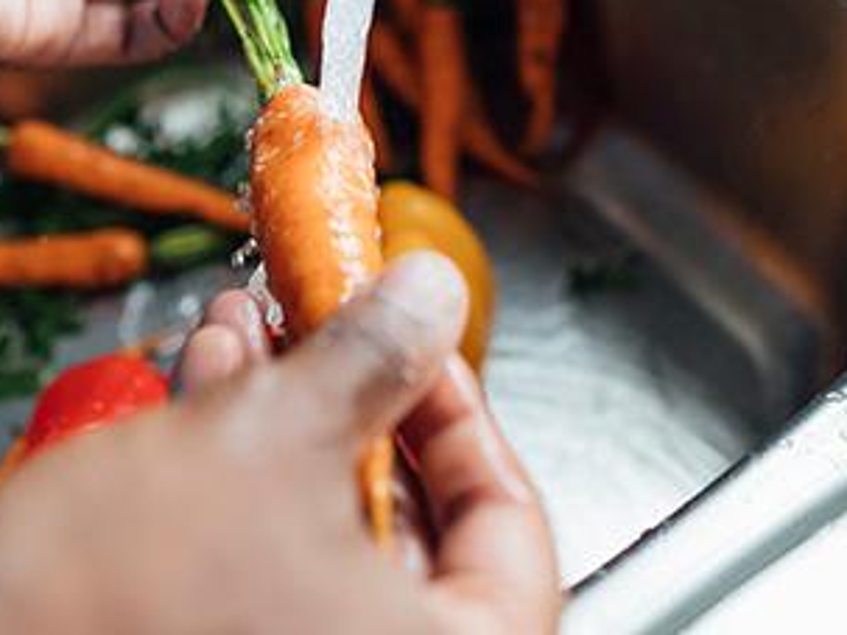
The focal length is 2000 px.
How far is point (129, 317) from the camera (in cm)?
79.5
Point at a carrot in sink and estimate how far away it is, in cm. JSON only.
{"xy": [303, 174], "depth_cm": 58.4}
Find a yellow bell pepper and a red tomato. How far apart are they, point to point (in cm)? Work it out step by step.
Yellow bell pepper: pixel (445, 239), depth: about 73.0 cm
Red tomato: pixel (93, 398), depth: about 67.8 cm
Gap across the image: about 13.3 cm
Depth gap = 73.0 - 67.8 = 5.2 cm
Total distance = sqrt(gap across the image^2 + depth gap^2) = sqrt(13.3^2 + 5.2^2) = 14.3 cm
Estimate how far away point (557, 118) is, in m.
0.85
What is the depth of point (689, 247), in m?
0.79
